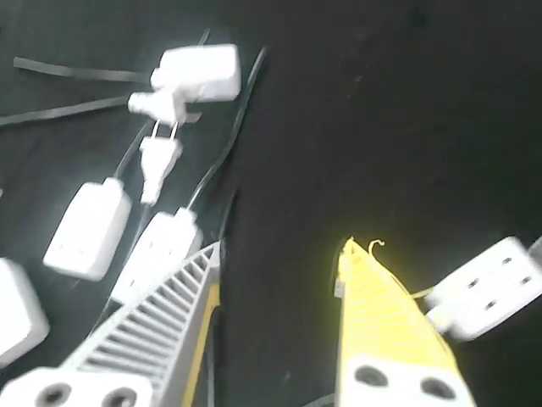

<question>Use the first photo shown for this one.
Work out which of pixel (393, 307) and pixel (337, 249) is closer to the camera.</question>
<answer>Pixel (393, 307).</answer>
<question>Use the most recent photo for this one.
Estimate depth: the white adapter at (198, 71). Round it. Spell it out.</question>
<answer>Ten inches.</answer>
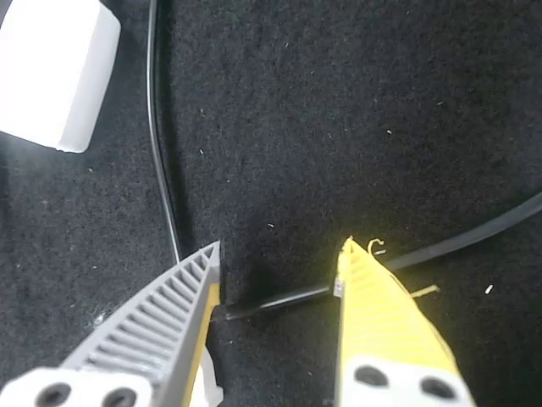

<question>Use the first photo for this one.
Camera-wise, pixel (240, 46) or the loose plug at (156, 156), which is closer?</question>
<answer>The loose plug at (156, 156).</answer>
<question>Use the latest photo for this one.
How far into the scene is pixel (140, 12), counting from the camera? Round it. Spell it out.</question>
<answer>Six inches.</answer>
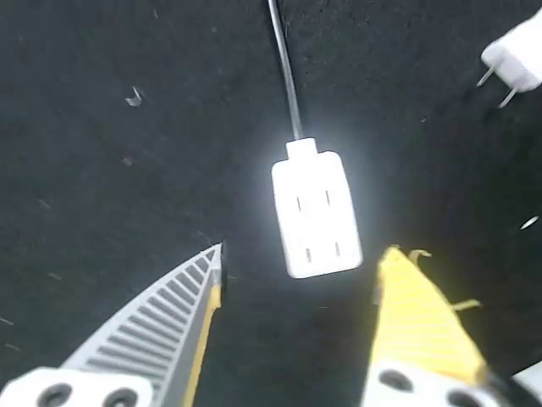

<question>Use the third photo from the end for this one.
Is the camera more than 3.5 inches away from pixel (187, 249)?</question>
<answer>Yep.</answer>
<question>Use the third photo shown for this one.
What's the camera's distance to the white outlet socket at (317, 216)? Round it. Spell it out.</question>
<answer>Six inches.</answer>
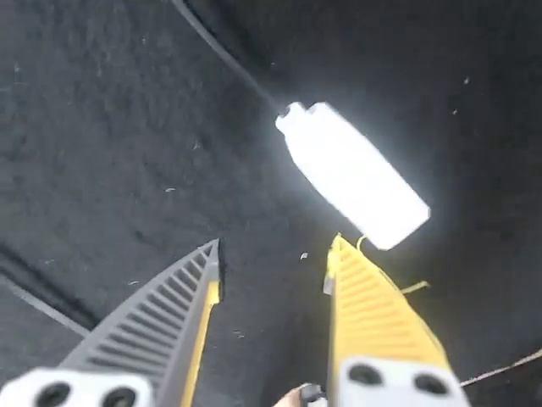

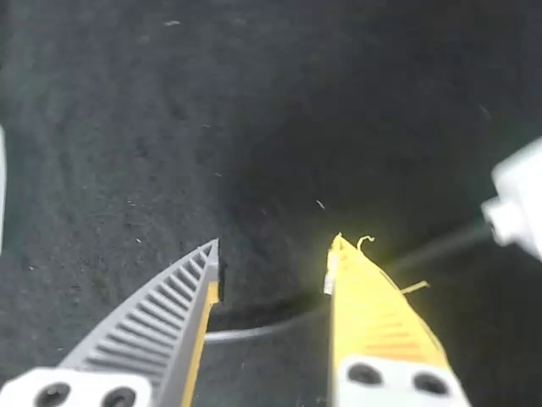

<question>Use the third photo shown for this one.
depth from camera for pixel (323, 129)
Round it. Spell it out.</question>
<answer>Six inches.</answer>
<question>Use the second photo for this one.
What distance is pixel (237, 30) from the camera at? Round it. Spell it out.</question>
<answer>Five inches.</answer>
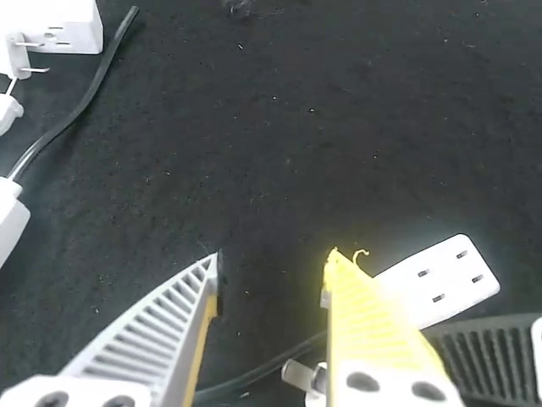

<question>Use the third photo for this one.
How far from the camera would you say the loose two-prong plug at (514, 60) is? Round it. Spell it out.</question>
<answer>Six inches.</answer>
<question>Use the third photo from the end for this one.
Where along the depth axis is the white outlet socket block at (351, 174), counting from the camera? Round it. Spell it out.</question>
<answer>Six inches.</answer>
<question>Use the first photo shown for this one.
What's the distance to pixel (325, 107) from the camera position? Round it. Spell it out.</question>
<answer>Ten inches.</answer>
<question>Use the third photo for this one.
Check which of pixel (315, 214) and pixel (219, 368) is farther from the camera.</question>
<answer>Pixel (219, 368).</answer>
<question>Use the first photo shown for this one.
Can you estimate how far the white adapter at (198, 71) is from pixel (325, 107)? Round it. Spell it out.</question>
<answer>Three inches.</answer>
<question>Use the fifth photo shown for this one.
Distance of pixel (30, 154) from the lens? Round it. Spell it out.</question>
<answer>Five inches.</answer>
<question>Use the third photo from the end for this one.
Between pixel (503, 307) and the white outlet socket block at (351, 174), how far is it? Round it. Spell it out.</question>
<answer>Four inches.</answer>
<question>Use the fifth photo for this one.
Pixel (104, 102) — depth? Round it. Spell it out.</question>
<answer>Five inches.</answer>
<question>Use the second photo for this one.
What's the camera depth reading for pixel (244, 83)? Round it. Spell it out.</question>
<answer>Five inches.</answer>
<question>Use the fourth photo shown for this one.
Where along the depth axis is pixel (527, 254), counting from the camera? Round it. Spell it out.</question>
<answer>Seven inches.</answer>
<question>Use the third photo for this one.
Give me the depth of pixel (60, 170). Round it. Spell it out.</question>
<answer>Seven inches.</answer>
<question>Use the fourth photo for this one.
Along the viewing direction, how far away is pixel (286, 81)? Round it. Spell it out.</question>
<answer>Five inches.</answer>
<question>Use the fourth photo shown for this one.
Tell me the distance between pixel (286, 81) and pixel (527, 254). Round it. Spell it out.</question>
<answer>Five inches.</answer>
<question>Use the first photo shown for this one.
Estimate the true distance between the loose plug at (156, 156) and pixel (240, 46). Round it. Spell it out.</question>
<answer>Four inches.</answer>
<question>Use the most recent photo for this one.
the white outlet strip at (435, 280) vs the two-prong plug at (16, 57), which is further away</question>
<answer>The two-prong plug.</answer>
